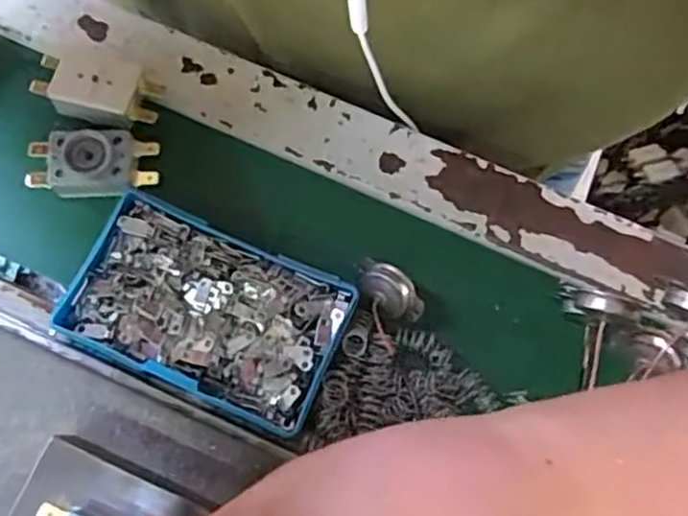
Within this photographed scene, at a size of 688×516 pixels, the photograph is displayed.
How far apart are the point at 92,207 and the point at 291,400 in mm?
142

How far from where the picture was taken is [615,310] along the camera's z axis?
0.275 meters

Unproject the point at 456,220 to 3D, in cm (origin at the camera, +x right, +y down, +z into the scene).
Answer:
(5.4, -1.8, 34.4)

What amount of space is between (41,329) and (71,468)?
3.48 inches

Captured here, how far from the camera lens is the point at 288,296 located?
1.032 feet

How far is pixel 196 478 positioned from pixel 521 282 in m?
0.172

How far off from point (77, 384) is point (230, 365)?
0.208 feet

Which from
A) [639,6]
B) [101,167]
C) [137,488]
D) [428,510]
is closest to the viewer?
[428,510]

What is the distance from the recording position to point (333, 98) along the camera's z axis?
357 mm

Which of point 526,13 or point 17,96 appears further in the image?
point 17,96

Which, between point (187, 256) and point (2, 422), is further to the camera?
point (187, 256)

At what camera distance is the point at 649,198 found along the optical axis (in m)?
0.842

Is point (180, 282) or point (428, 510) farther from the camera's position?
point (180, 282)

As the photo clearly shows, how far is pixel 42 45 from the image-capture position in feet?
1.161

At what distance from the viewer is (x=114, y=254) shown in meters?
0.311

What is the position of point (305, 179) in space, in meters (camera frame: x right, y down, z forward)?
(-0.019, -0.039, 0.359)

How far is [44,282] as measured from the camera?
13.56 inches

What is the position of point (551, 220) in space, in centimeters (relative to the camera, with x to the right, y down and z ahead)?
(10.0, -1.8, 34.8)

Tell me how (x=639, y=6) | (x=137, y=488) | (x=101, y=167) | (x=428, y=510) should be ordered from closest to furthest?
(x=428, y=510) → (x=137, y=488) → (x=639, y=6) → (x=101, y=167)

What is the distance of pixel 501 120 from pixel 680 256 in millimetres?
113

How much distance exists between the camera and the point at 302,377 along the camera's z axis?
0.303 metres

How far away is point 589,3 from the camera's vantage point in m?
0.300

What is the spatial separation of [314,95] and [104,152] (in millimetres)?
106
